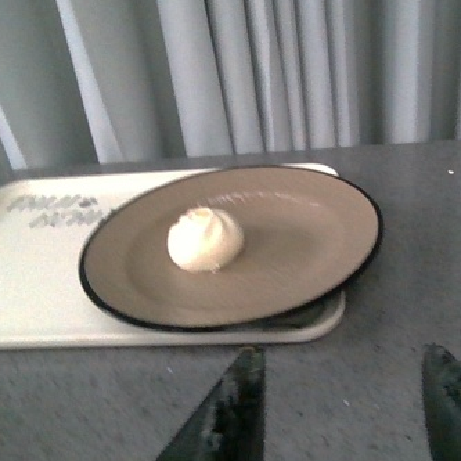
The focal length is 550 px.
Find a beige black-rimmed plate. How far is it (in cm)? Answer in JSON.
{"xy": [310, 223], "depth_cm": 45.9}
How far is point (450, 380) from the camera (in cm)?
8.6
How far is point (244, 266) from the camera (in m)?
0.419
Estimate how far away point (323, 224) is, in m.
0.449
